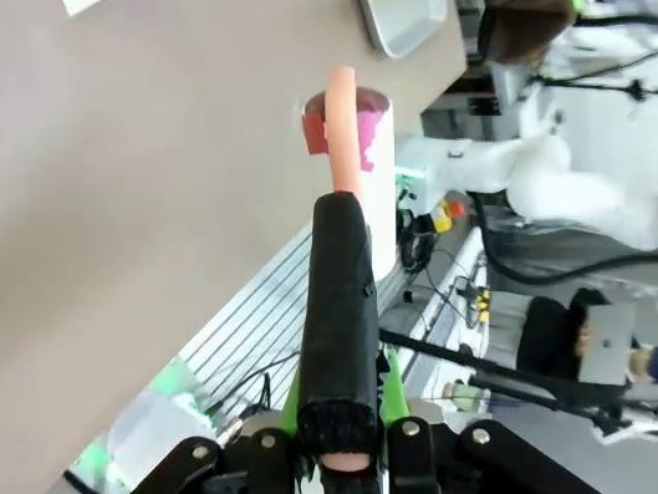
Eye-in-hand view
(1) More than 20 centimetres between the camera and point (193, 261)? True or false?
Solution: True
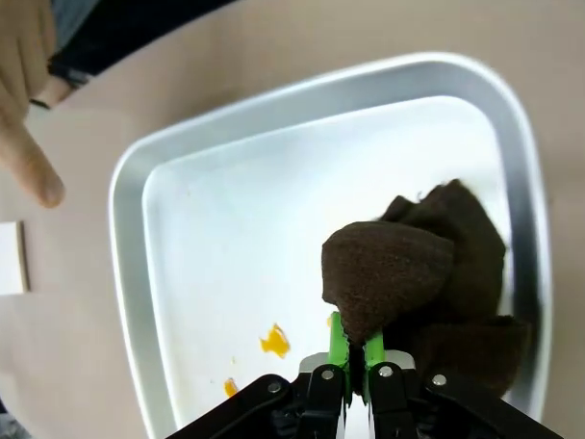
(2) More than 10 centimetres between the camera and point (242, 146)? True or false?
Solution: True
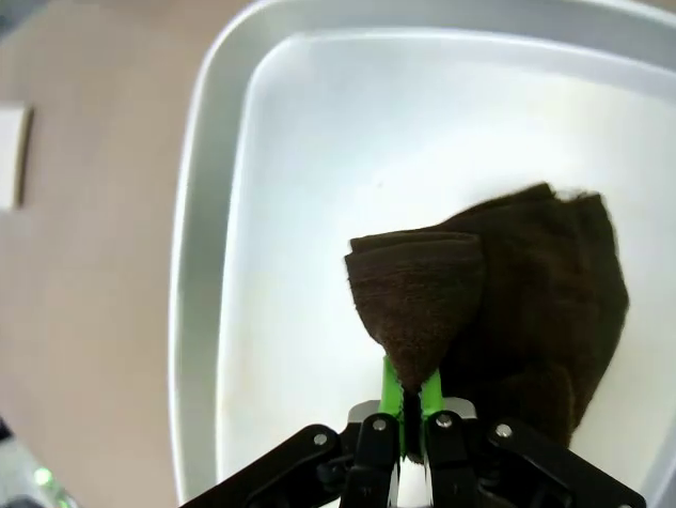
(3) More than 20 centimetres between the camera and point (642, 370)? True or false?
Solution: False
